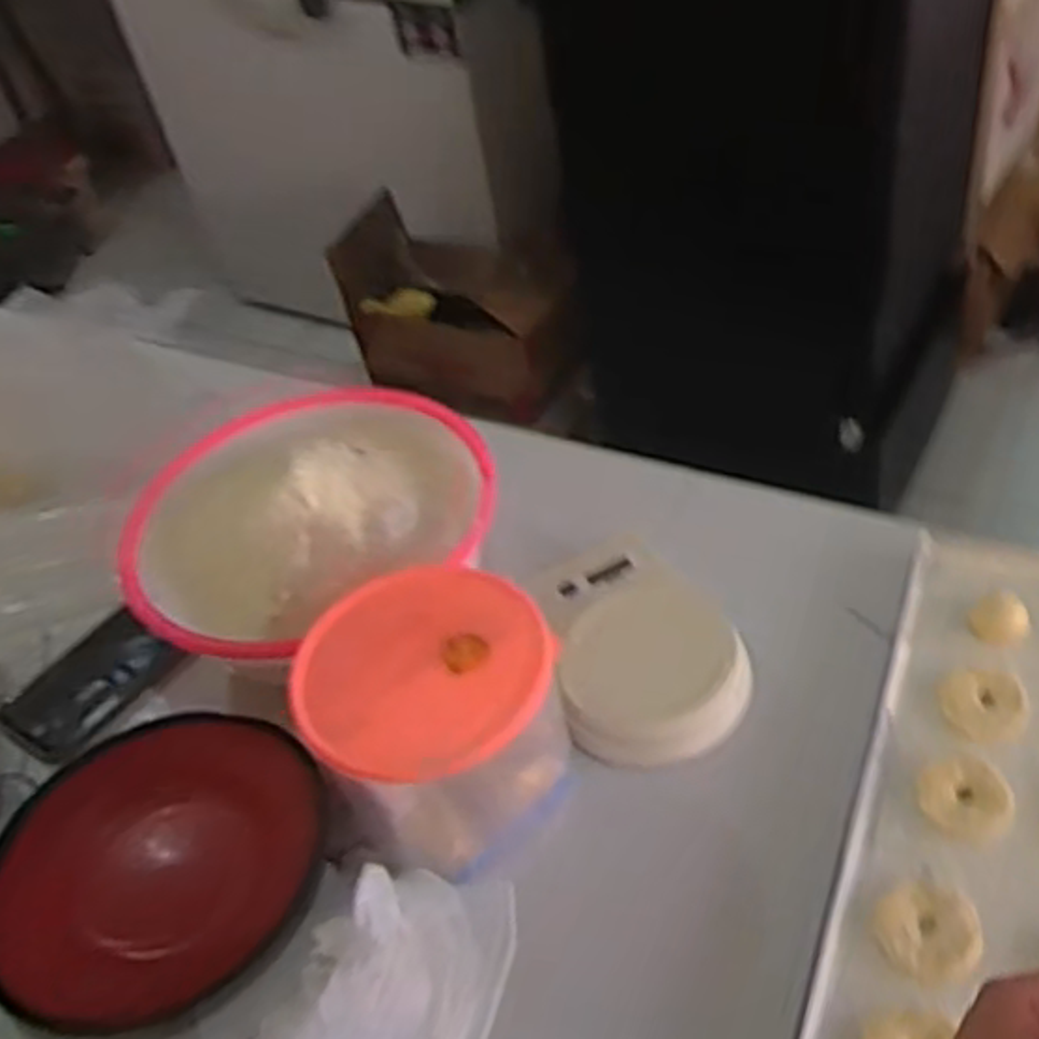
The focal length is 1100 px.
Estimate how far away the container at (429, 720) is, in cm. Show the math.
Endpoints: (449, 565), (449, 878)
Real size ~ 19.4 cm
Size in the image = 878 - 565 = 313 px
Distance = focal length * real size / size in the image = 1100 * 19.4 / 313 = 68.2 cm
